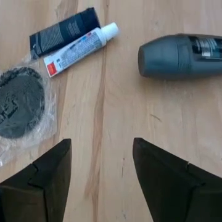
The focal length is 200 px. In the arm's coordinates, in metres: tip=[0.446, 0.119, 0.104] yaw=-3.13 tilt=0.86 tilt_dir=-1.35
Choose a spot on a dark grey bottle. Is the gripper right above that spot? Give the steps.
Dark grey bottle: at (195, 56)
Spot straight below the gripper: (118, 176)
Offset right in the image ≈ 0.083 m
Offset up in the image ≈ 0.099 m
Image right, in the arm's axes = (cos(yaw), sin(yaw)) = (cos(-3.13), sin(-3.13)) = (-1.000, -0.012)
Image up, in the arm's axes = (-sin(yaw), cos(yaw)) = (0.012, -1.000)
Move = offset right × image right + offset up × image up = 0.083 × (-1.000, -0.012) + 0.099 × (0.012, -1.000) = (-0.082, -0.100) m
New position = tip + move = (0.446, 0.119) + (-0.082, -0.100) = (0.364, 0.019) m
Distance to move = √((-0.082)² + (-0.100)²) = 0.129 m
Lined up (within 0.02 m)? 0.129 ≥ 0.02, so no
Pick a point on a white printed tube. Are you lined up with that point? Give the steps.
White printed tube: at (81, 48)
Spot straight below the gripper: (118, 176)
Offset right in the image ≈ -0.031 m
Offset up in the image ≈ 0.147 m
Image right, in the arm's axes = (cos(yaw), sin(yaw)) = (cos(-3.13), sin(-3.13)) = (-1.000, -0.012)
Image up, in the arm's axes = (-sin(yaw), cos(yaw)) = (0.012, -1.000)
Move = offset right × image right + offset up × image up = -0.031 × (-1.000, -0.012) + 0.147 × (0.012, -1.000) = (0.033, -0.147) m
New position = tip + move = (0.446, 0.119) + (0.033, -0.147) = (0.479, -0.028) m
Distance to move = √(0.033² + (-0.147)²) = 0.151 m
Lined up (within 0.02 m)? 0.151 ≥ 0.02, so no
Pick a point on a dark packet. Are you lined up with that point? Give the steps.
Dark packet: at (63, 29)
Spot straight below the gripper: (118, 176)
Offset right in the image ≈ -0.053 m
Offset up in the image ≈ 0.179 m
Image right, in the arm's axes = (cos(yaw), sin(yaw)) = (cos(-3.13), sin(-3.13)) = (-1.000, -0.012)
Image up, in the arm's axes = (-sin(yaw), cos(yaw)) = (0.012, -1.000)
Move = offset right × image right + offset up × image up = -0.053 × (-1.000, -0.012) + 0.179 × (0.012, -1.000) = (0.055, -0.178) m
New position = tip + move = (0.446, 0.119) + (0.055, -0.178) = (0.501, -0.059) m
Distance to move = √(0.055² + (-0.178)²) = 0.186 m
Lined up (within 0.02 m)? 0.186 ≥ 0.02, so no
